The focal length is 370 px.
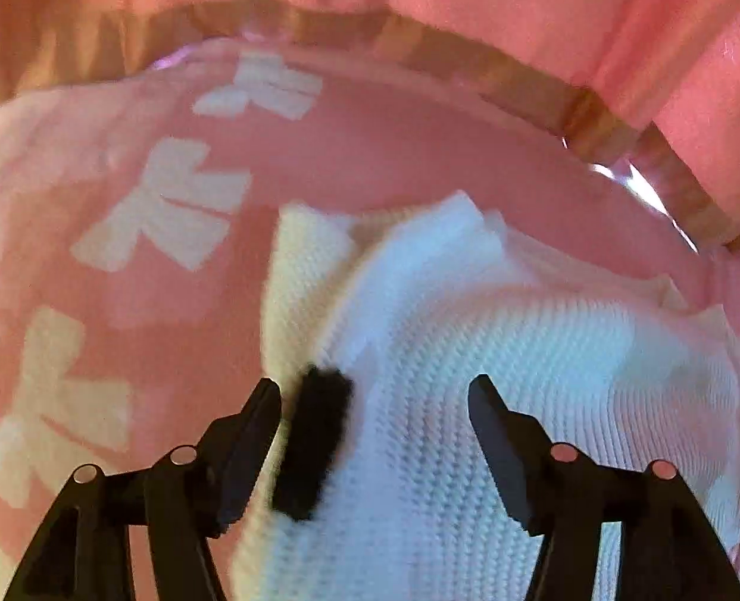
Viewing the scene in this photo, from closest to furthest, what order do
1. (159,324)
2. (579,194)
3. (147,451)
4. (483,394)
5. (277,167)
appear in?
(483,394)
(147,451)
(159,324)
(277,167)
(579,194)

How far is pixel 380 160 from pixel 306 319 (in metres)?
0.162

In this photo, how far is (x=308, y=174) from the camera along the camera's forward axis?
0.240 m

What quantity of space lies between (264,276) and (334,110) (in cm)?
17.0

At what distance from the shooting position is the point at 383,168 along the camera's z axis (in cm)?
26.1

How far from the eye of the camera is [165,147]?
0.730ft

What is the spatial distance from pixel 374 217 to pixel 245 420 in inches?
6.52

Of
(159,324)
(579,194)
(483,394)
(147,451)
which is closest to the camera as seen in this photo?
(483,394)

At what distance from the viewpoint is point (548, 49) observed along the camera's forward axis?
24.9 centimetres

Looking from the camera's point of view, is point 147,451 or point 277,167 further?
point 277,167

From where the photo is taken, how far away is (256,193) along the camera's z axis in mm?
223

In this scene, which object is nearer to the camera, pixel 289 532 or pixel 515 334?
pixel 289 532

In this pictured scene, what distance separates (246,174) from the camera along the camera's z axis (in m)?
0.228

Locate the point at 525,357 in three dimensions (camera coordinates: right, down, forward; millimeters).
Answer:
(79, 29, 173)

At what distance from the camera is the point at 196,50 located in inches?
10.31

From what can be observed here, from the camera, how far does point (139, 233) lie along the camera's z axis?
18.9 centimetres

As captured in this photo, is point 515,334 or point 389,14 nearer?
point 515,334

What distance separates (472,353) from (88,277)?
0.215 metres

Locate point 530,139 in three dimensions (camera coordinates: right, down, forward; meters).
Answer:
(0.168, -0.166, 0.329)

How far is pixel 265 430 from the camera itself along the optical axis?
0.320 feet

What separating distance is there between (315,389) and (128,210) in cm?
17.2

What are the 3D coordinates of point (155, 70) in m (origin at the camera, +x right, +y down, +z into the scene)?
(-0.208, -0.219, 0.257)

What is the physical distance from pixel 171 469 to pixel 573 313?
0.193 meters
